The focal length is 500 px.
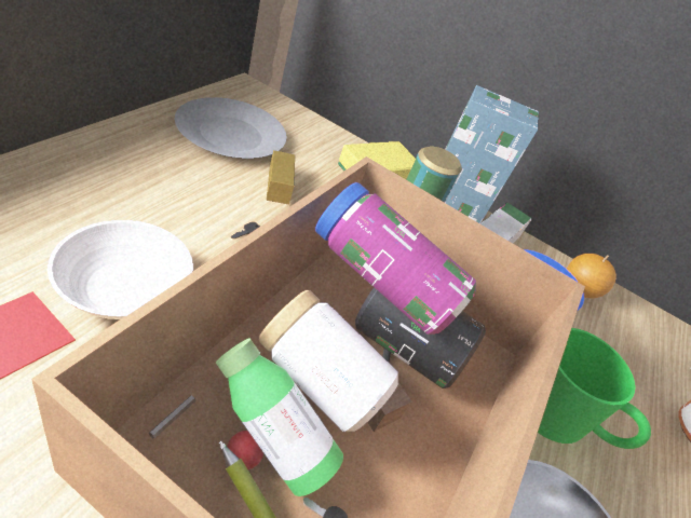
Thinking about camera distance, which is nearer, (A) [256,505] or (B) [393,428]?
(A) [256,505]

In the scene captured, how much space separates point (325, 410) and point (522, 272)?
25.1 centimetres

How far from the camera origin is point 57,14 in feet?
1.730

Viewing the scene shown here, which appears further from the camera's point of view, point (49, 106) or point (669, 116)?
point (669, 116)

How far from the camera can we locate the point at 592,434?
20.21 inches

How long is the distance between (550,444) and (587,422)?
0.045 m

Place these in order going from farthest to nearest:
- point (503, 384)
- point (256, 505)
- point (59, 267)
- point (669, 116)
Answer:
point (669, 116)
point (503, 384)
point (59, 267)
point (256, 505)

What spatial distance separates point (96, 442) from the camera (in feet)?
0.873

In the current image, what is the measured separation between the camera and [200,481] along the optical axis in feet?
1.215

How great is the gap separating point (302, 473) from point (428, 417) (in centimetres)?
15.6

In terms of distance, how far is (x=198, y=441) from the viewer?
1.283 feet

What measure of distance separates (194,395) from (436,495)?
0.718 ft

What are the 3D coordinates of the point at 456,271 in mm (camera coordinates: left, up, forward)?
(-92, -10, 415)

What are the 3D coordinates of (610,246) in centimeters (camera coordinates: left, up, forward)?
(-46.2, 2.2, 86.8)

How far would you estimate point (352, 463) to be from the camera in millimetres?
414

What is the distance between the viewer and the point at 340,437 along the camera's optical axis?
42.8cm

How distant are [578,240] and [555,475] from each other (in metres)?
0.557

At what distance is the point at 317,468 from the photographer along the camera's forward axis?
14.05 inches

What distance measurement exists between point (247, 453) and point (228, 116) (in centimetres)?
52.9

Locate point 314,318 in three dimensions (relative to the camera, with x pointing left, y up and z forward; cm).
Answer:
(2.4, -4.6, 38.4)

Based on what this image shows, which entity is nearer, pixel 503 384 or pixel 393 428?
pixel 393 428

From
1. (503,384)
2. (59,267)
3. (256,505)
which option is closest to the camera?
(256,505)

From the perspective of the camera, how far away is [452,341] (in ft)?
1.486
